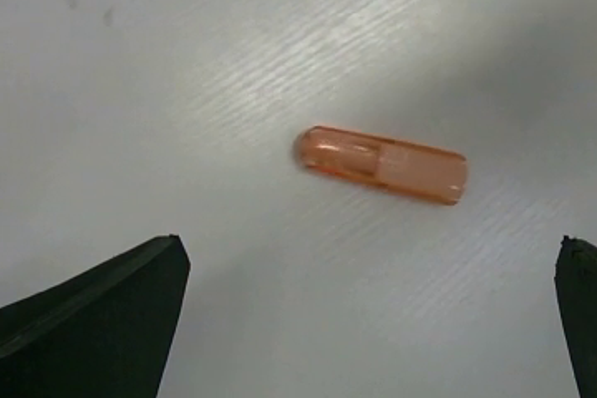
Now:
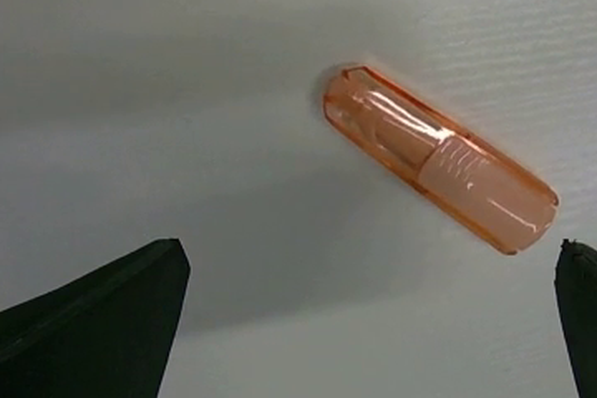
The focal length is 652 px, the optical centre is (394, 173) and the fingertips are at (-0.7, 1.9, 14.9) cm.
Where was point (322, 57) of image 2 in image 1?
[288, 132]
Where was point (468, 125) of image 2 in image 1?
[394, 138]
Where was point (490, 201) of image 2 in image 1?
[426, 175]
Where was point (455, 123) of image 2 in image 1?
[386, 139]
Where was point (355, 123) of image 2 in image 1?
[326, 162]
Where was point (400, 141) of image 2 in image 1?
[357, 161]
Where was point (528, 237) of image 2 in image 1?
[459, 188]
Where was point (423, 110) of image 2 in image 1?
[364, 137]
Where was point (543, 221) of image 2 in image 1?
[462, 176]
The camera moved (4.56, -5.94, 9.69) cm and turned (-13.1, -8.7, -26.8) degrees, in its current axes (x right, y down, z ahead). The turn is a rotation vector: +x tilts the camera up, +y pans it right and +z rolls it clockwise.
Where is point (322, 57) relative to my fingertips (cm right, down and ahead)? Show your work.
Match in image 1: (288, 132)
Lens distortion: small
Corrected for the turn = (288, 132) rotated by (13.1, 8.7, 26.8) degrees = (448, -39)
Shift in x = 448 − 322 = 126 px
Pixels from centre = 448 − 394 = 54 px
Depth = (focal length × move right − pixels from centre × move ahead) / shift = (652 × 4.56 − 54 × 9.69) / 126 = (2973.12 − 523.26) / 126 = 2449.86 / 126 = 19.4 cm
Right of the camera = (x − centre x) × depth / focal length = (322 − 394) × 19.4 / 652 = -2.1 cm
Down from the camera = (y − centre y) × depth / focal length = (57 − 173) × 19.4 / 652 = -3.5 cm
Offset = (right, down, depth) − fingertips = (-2.1, -3.5, 19.4) − (-0.7, 1.9, 14.9) = (-1.4, -5.4, 4.5) cm
Is that point where the fingertips would close? no
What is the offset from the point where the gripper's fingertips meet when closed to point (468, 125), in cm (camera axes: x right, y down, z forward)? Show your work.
Match in image 1: (394, 138)
Lens distortion: small
Corrected for the turn = (394, 138) rotated by (13.1, 8.7, 26.8) degrees = (545, 15)
Shift in y = 15 − 125 = -110 px
Pixels from centre = 15 − 173 = -158 px
Depth = (focal length × move down − pixels from centre × move ahead) / shift = (652 × (-5.94) − (-158) × 9.69) / (-110) = (-3872.88 − (-1531.02)) / (-110) = -2341.86 / (-110) = 21.3 cm
Right of the camera = (x − centre x) × depth / focal length = (468 − 394) × 21.3 / 652 = 2.4 cm
Down from the camera = (y − centre y) × depth / focal length = (125 − 173) × 21.3 / 652 = -1.6 cm
Offset = (right, down, depth) − fingertips = (2.4, -1.6, 21.3) − (-0.7, 1.9, 14.9) = (3.1, -3.5, 6.4) cm
Is that point where the fingertips would close? no
